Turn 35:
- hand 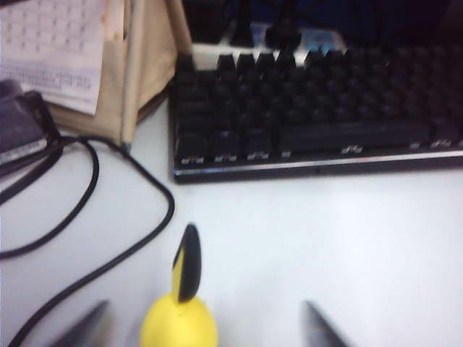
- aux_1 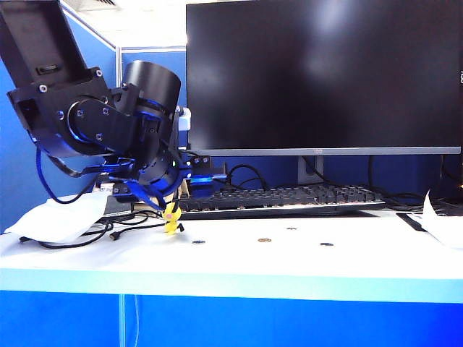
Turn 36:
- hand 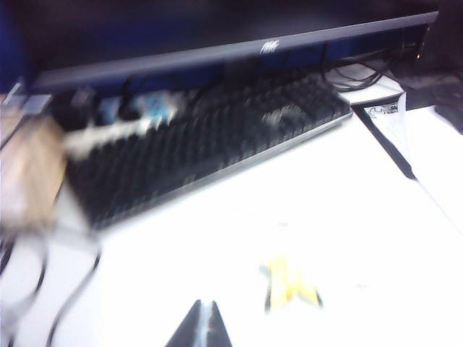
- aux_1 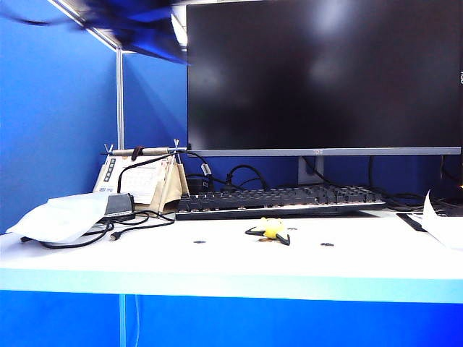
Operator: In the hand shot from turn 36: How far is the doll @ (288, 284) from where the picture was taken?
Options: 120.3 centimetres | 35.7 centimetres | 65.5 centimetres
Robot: 35.7 centimetres
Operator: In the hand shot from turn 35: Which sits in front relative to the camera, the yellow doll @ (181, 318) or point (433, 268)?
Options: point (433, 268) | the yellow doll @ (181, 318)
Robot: the yellow doll @ (181, 318)
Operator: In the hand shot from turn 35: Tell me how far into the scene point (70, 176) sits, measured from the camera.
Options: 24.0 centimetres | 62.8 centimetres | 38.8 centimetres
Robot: 24.0 centimetres
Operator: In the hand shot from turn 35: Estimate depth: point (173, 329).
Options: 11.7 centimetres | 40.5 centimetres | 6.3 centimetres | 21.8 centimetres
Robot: 11.7 centimetres
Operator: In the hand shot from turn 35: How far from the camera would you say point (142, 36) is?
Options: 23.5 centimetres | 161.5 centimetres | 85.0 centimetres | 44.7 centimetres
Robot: 23.5 centimetres
